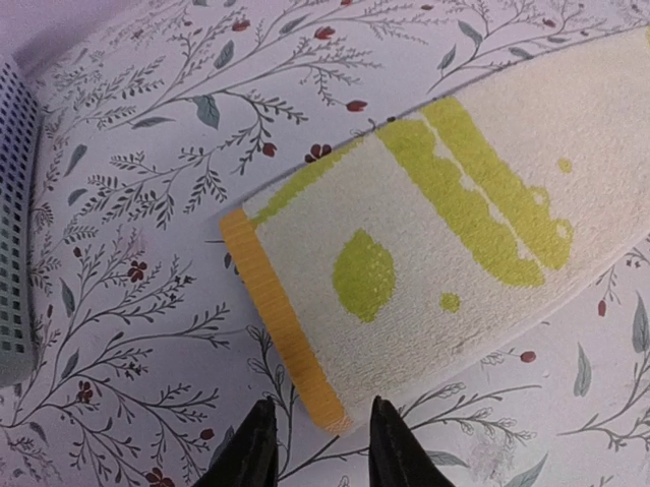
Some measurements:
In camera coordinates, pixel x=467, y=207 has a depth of 162 mm.
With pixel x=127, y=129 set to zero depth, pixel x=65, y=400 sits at -51 mm.
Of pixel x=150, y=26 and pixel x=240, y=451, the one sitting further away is pixel x=150, y=26.
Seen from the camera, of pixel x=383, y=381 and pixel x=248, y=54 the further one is pixel x=248, y=54.
